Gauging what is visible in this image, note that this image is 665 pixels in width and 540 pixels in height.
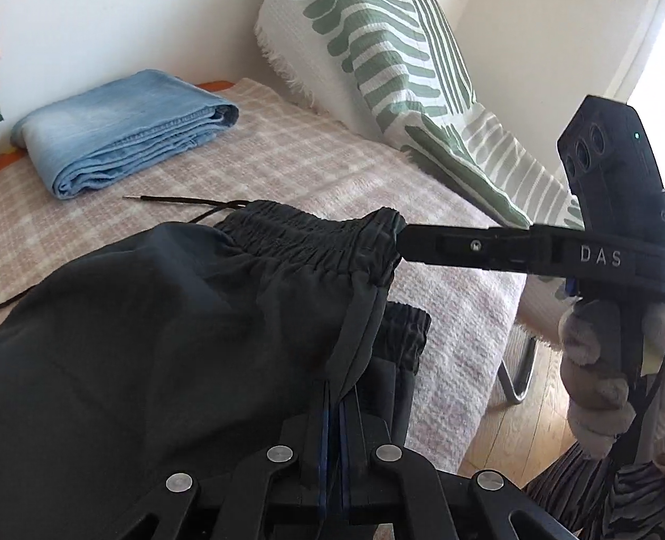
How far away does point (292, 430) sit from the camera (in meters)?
0.08

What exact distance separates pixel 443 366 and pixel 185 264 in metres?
0.18

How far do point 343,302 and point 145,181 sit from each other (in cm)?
23.7

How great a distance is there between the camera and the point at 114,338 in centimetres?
14.1

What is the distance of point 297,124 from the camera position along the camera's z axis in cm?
44.8

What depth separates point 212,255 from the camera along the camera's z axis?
0.603 feet

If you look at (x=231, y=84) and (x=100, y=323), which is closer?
(x=100, y=323)

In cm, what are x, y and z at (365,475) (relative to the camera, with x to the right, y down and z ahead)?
(0.8, 4.9, 6.6)

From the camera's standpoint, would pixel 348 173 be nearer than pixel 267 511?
No

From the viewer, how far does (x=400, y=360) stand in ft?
0.61

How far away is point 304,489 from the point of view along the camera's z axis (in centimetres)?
6.1

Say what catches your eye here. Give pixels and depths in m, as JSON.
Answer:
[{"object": "green striped cushion", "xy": [393, 59], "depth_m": 0.449}]

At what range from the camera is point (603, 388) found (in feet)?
0.40

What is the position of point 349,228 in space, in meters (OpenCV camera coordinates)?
(0.011, -0.027, 0.209)

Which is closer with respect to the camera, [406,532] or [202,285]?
[406,532]

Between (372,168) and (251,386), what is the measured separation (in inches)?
13.38

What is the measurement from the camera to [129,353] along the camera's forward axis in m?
0.14

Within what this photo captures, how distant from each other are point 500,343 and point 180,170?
347 millimetres
